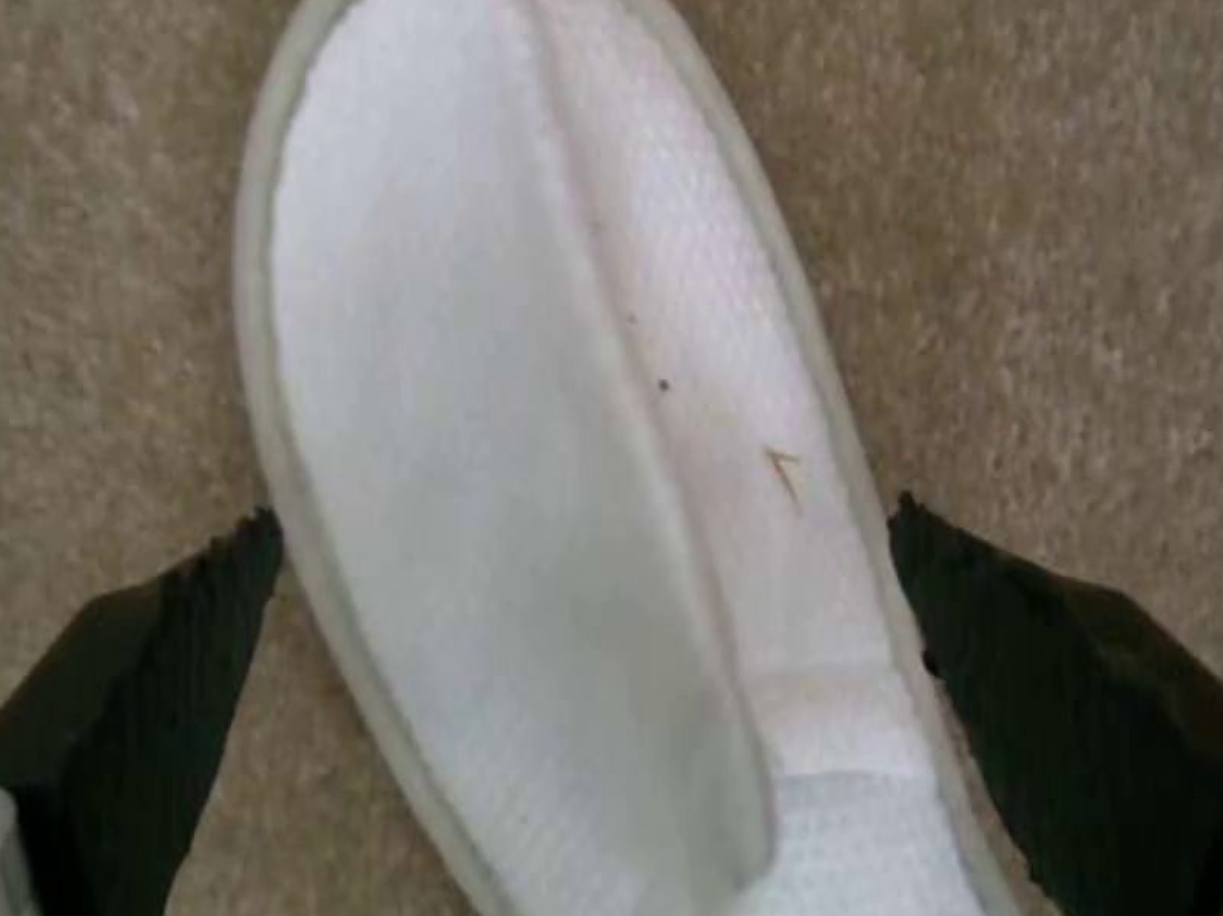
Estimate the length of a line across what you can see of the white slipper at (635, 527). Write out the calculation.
Physical size ≈ 12.1 cm
Edge pixels: (329, 641), (860, 445)
Size in pixels = √((860 - 329)² + (641 - 445)²) = 566 px
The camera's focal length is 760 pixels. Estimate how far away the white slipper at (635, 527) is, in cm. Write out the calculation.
Depth = focal length · physical size / size in pixels = 760 · 12.1 / 566 = 16.2 cm
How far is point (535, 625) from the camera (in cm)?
15.9
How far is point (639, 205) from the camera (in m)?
0.16
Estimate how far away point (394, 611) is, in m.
0.16
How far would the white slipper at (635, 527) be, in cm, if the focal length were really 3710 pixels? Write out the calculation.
Depth = focal length · physical size / size in pixels = 3710 · 12.1 / 566 = 79.3 cm
